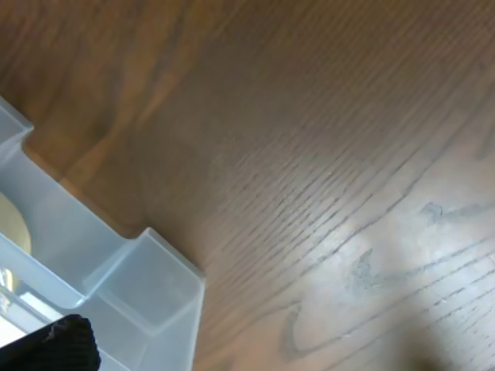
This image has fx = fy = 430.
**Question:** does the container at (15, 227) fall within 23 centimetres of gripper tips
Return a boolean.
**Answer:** false

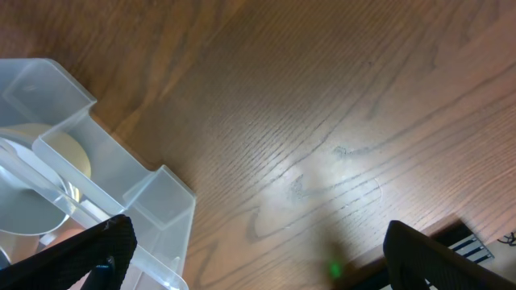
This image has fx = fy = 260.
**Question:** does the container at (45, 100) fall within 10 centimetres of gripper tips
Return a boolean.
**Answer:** false

